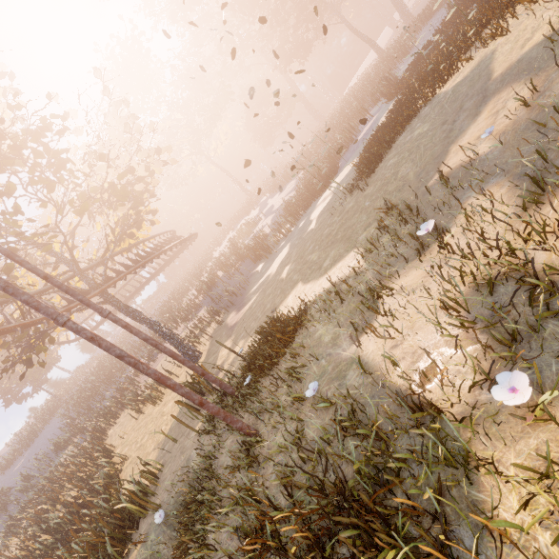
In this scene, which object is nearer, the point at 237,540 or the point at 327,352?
the point at 237,540

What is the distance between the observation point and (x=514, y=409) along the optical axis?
8.11 feet

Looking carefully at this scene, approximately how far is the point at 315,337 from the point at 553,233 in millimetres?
4033

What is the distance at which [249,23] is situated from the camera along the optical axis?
40.2m

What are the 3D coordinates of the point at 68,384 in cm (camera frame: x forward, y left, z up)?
(5985, 4064, -2019)

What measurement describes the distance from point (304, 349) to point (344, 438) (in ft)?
9.00

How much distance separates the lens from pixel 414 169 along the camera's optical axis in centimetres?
785

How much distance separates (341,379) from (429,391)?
162 centimetres

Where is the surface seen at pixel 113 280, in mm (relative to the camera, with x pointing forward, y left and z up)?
(17421, 9285, -55)

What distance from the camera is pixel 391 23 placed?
63722 mm

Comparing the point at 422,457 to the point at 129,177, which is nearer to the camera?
the point at 422,457

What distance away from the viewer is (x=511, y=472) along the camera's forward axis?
222cm

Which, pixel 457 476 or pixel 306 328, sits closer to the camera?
pixel 457 476

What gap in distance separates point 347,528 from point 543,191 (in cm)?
459

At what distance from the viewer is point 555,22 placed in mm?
5840

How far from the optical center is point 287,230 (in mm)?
22553

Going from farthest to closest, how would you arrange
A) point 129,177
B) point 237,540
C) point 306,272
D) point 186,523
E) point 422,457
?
point 129,177 > point 306,272 > point 186,523 > point 237,540 > point 422,457

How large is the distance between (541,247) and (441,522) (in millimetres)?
3017

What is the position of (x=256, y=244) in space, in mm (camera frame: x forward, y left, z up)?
(24387, 1790, 2808)

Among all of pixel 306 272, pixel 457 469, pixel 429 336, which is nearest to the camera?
pixel 457 469

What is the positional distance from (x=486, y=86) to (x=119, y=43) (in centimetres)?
4850

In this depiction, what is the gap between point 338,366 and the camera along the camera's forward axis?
4.88m

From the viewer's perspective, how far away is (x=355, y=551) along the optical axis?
2605mm
